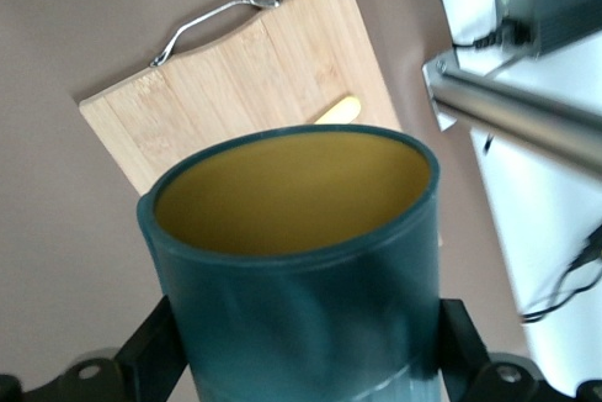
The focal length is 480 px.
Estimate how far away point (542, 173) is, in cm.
64.2
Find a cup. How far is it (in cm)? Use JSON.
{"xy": [292, 237], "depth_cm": 16.6}
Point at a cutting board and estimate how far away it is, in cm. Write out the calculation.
Location: (303, 57)
Edge pixels: (103, 143), (372, 49)
Apparent span = sqrt((372 - 103)**2 + (143 - 49)**2) = 285 px
True span ~ 23.8 cm
Distance from the camera = focal length * true span / apparent span = 480 * 23.8 / 285 = 40.1 cm
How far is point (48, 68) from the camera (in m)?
0.346
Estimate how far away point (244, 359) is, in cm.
10.9
